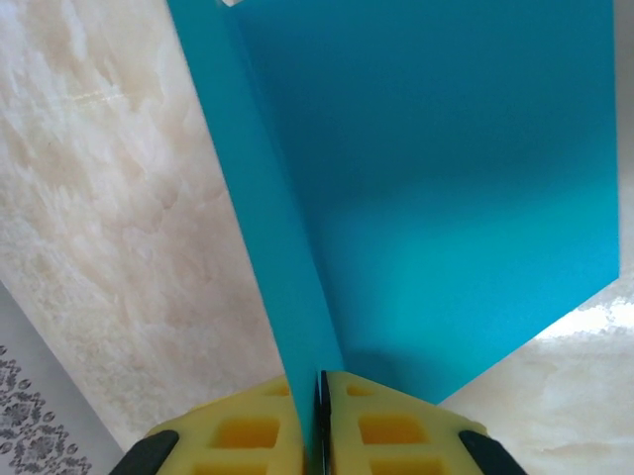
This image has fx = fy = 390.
Straight-line distance, the paper at column 446, row 198 to the point at column 0, row 349: 68.5 cm.
The range from the camera to the point at column 584, row 224 is 9.4 cm.
Behind the paper at column 446, row 198, at a greater camera distance, sits the point at column 494, row 393, by 2.8 cm.
The distance from the point at column 378, row 35 to the point at column 494, row 393 is 12.2 cm.
